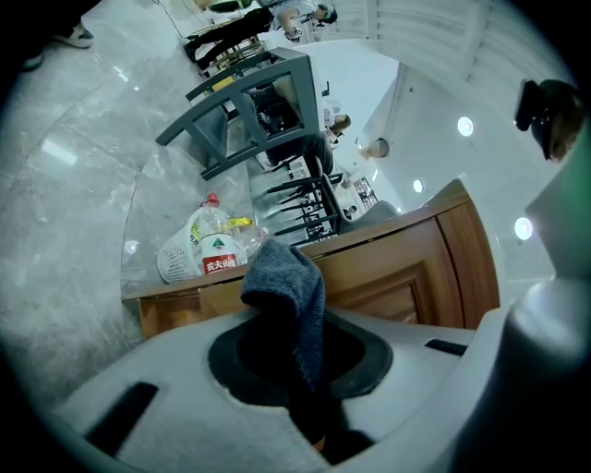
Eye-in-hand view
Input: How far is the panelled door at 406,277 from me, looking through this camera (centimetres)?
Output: 10.7 centimetres
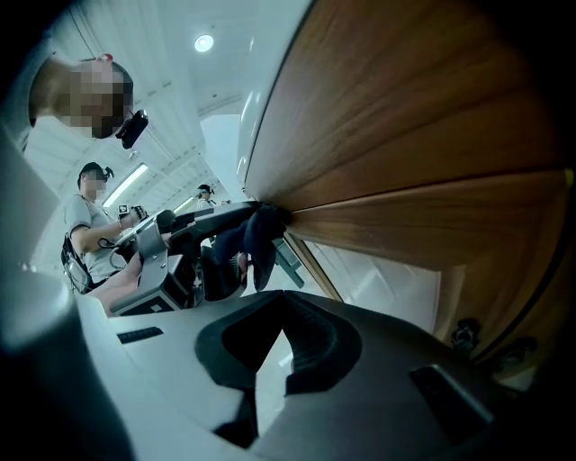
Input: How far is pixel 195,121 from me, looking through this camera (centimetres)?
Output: 183.5 centimetres
